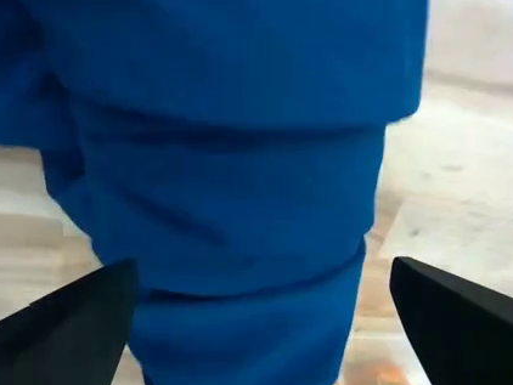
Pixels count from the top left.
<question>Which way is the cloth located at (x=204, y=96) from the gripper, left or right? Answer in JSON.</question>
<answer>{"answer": "left"}</answer>
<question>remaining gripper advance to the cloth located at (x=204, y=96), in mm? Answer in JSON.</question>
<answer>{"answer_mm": 13}</answer>
